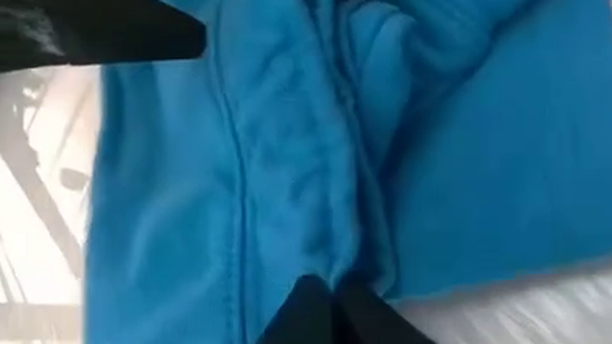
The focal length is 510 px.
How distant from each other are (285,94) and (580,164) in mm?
70

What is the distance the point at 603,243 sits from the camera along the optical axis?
0.11 metres

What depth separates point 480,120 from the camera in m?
0.13

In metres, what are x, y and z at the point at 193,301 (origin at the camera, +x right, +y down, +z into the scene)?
(-0.032, 0.036, 0.138)

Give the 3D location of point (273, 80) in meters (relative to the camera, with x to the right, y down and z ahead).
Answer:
(-0.009, -0.023, 0.132)

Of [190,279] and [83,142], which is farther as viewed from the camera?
[83,142]

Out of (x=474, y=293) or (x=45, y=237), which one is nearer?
(x=474, y=293)

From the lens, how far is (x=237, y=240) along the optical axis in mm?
133

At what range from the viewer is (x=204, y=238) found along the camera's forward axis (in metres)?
0.14

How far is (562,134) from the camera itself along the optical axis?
120 millimetres

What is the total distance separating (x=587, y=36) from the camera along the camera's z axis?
0.404 feet

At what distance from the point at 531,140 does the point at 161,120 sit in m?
0.11

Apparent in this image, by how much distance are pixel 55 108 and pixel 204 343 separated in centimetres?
24.9

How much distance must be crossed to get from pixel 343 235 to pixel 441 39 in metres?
0.06

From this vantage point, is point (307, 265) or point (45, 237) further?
point (45, 237)

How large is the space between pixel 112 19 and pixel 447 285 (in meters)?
0.11

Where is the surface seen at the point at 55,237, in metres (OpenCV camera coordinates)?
(-0.148, 0.039, 0.288)

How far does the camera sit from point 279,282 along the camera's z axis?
0.400 feet

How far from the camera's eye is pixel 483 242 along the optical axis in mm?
122

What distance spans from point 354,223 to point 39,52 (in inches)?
3.74

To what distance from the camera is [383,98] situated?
5.06 inches
